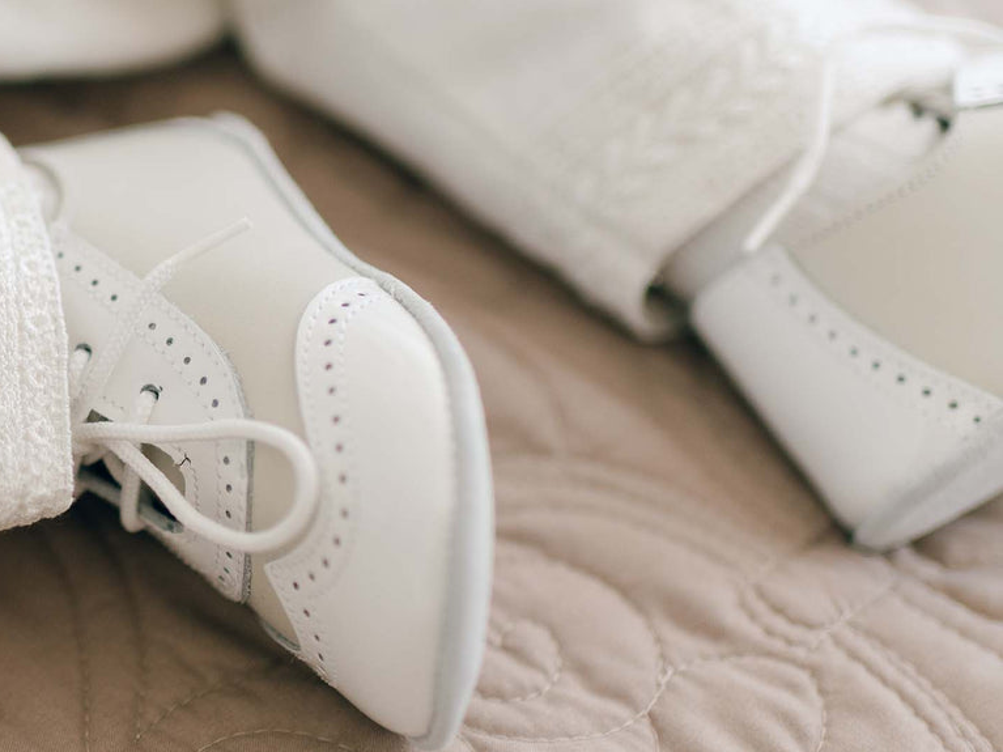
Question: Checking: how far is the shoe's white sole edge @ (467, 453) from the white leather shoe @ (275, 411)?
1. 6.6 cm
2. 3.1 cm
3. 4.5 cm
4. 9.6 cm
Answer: 2

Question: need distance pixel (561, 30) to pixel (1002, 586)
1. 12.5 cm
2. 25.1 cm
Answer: 1

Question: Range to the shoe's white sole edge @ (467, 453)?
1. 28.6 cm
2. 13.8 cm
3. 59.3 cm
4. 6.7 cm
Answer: 1

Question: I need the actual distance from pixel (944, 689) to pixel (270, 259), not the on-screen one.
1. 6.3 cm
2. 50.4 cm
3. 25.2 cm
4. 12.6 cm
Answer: 4

